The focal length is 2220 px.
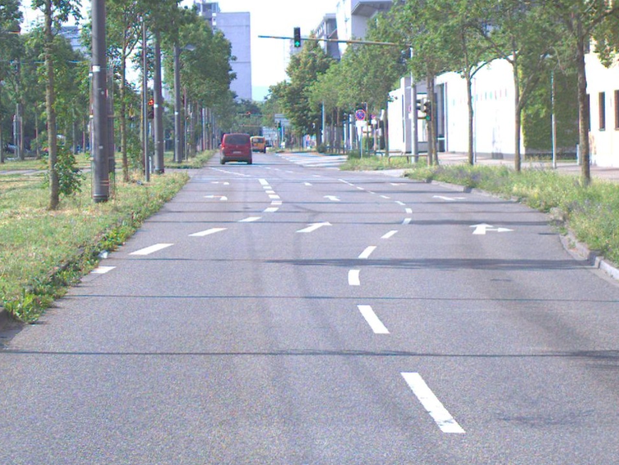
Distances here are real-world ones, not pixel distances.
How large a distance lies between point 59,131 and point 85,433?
30306 millimetres

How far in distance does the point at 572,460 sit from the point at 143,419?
2645 mm

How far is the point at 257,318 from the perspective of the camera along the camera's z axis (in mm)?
19234

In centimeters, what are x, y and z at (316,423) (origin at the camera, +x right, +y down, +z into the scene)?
(4, 106, 1236)

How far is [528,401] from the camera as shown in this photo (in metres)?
13.5

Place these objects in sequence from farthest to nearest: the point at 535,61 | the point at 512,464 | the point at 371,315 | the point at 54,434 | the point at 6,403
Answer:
the point at 535,61 → the point at 371,315 → the point at 6,403 → the point at 54,434 → the point at 512,464

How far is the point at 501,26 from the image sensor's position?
6854 centimetres

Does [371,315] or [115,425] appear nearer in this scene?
[115,425]

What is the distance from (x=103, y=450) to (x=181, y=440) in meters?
0.53

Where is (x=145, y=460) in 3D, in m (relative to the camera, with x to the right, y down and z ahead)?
(-0.80, 1.10, 10.84)

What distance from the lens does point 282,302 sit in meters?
21.0

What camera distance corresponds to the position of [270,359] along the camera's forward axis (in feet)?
51.7

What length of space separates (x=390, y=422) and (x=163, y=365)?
128 inches

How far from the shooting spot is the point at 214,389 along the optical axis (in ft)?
45.2

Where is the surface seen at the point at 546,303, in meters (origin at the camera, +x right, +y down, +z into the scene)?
(2.28, 0.67, 21.35)

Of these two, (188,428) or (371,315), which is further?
(371,315)

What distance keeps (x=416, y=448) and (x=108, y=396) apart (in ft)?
9.57

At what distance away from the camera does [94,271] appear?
83.2 ft

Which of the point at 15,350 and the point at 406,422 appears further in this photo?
the point at 15,350

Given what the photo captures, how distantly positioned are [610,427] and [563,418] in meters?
0.41

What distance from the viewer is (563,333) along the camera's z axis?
59.6ft

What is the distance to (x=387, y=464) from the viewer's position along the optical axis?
423 inches

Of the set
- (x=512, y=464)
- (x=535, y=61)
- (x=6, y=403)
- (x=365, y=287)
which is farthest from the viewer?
(x=535, y=61)
